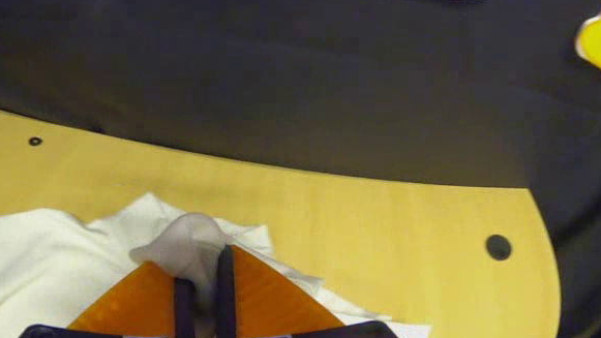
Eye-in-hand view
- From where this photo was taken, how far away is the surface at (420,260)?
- 44 centimetres.
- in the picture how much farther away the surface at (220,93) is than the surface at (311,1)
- 10 centimetres.
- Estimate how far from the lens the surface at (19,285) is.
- 26 centimetres.
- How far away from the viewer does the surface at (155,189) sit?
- 44 centimetres.
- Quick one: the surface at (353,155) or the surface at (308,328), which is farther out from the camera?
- The surface at (353,155).
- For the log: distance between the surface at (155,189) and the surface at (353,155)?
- 29 centimetres.
